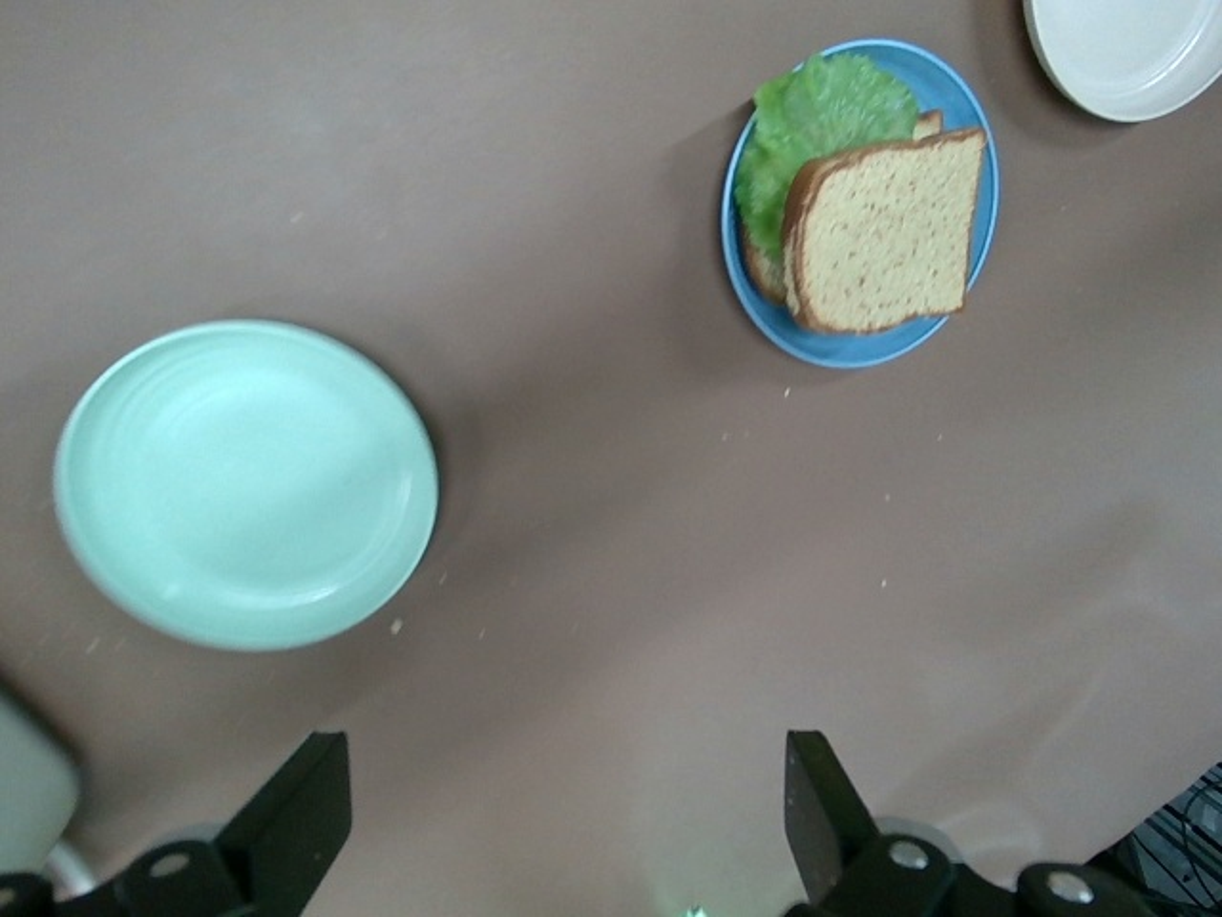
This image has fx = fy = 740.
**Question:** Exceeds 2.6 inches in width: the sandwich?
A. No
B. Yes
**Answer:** B

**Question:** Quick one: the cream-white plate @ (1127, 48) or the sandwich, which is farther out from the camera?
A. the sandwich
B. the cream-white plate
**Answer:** B

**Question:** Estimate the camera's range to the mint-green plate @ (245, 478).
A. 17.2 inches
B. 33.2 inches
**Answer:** A

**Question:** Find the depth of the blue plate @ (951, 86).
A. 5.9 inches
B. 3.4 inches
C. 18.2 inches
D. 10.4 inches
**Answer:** C

